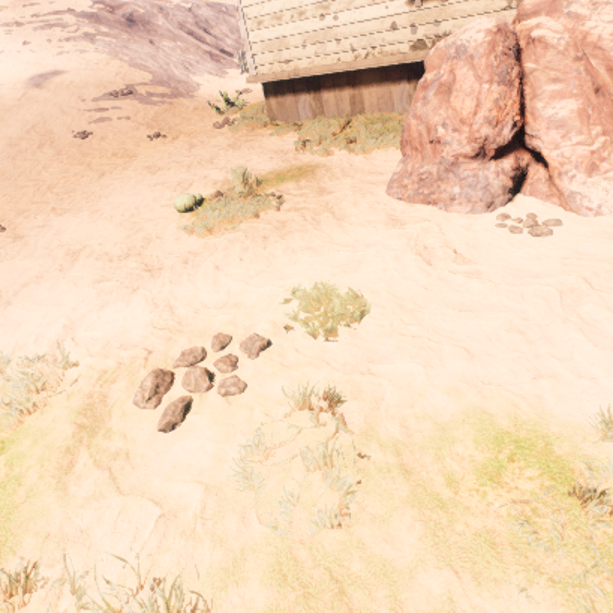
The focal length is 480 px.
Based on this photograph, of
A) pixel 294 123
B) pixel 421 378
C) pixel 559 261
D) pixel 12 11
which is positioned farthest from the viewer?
pixel 12 11

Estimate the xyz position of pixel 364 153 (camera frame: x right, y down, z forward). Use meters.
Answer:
(0.83, -2.23, 6.74)

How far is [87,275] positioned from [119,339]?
1539mm

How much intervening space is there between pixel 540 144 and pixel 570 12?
1.46m

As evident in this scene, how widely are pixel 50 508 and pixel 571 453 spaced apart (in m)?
2.60

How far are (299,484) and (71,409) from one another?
173 centimetres

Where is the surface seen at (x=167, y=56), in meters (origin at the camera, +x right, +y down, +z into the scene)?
(-5.73, -10.28, 18.16)

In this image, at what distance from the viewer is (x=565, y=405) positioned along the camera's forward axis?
260 cm

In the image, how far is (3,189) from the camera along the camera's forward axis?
8.57 m

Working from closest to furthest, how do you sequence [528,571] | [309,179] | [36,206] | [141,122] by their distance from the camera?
[528,571] → [309,179] → [36,206] → [141,122]

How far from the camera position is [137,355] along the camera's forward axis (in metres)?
3.62

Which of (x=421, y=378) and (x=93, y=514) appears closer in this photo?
(x=93, y=514)

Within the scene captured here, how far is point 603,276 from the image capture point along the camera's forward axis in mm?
3418

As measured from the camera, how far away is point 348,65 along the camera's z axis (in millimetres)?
7945

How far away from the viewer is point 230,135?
9620 millimetres

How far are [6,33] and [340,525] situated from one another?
2181 centimetres

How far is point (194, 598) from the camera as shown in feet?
6.91

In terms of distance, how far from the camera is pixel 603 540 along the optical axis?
6.72 ft

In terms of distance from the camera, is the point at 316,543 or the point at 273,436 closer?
the point at 316,543

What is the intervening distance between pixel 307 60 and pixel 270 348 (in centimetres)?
693

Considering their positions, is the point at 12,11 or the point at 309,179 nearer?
the point at 309,179

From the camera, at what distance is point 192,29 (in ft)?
71.0

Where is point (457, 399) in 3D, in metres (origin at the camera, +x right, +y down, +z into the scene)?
(0.81, 0.48, 2.74)
